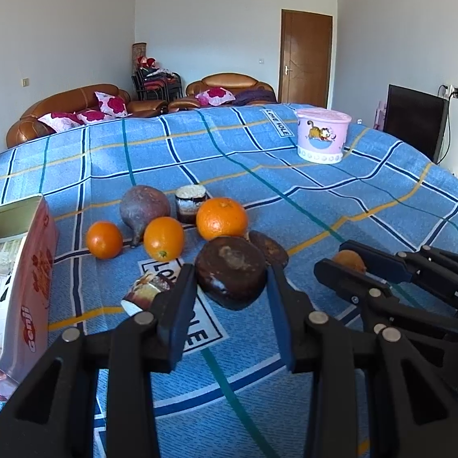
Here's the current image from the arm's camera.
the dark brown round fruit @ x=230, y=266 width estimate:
3.5 cm
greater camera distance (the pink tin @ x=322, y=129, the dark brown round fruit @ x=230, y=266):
the pink tin
